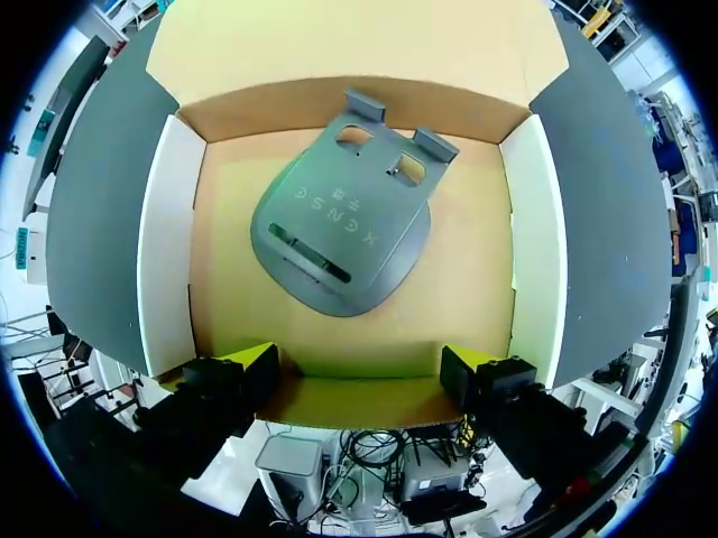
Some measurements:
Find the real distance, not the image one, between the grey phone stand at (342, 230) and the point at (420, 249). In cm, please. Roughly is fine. 4
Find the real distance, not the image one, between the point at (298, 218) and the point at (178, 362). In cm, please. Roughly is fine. 11
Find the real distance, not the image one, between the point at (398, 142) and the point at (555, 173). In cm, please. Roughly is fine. 7
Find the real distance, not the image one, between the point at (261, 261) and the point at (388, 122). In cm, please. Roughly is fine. 10
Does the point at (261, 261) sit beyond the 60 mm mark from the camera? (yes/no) yes
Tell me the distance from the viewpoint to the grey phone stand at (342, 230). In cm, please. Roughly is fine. 9
